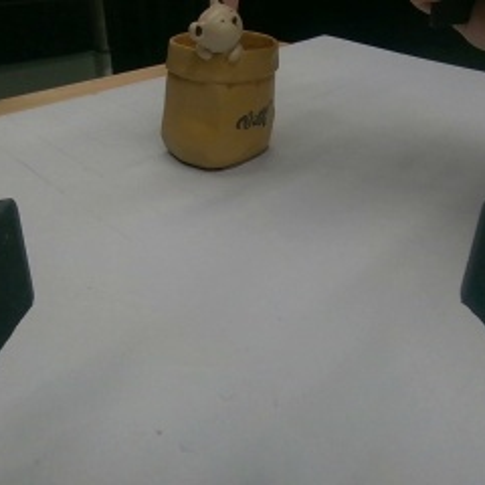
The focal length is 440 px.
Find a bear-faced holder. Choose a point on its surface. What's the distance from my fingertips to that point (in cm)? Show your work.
Where the fingertips would meet: pixel (244, 224), depth ≈ 10.8 cm
Bear-faced holder: pixel (219, 87), depth ≈ 27.6 cm
Forward = object depth - fingertip depth = 27.6 - 10.8 = 16.8 cm
Right of the fingertips ≈ -0.9 cm
Down from the fingertips ≈ -9.3 cm
Total distance = √(forward² + right² + down²) = √(16.8² + (-0.9)² + (-9.3)²) = 19.2 cm
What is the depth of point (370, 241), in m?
0.248
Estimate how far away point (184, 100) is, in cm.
28.9
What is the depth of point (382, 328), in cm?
19.4
